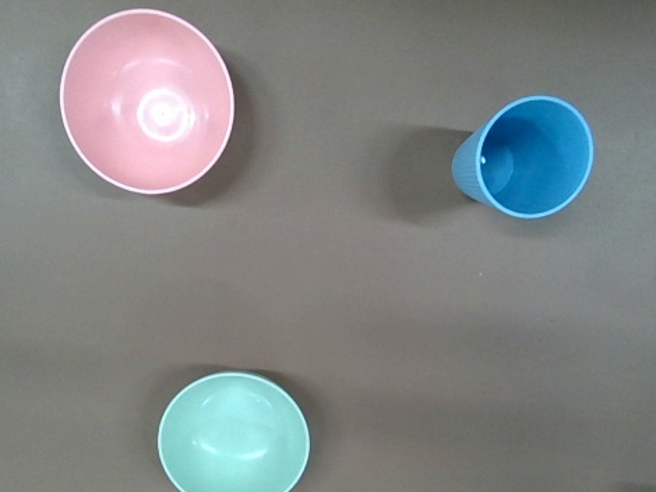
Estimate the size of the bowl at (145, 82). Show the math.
Actual span ≈ 13.5 cm
Edge pixels: (82, 36), (211, 165)
Apparent span = √((211 − 82)² + (165 − 36)²) = 182 px
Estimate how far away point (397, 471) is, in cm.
54.4
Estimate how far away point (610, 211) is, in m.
0.48
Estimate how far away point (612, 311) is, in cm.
50.6
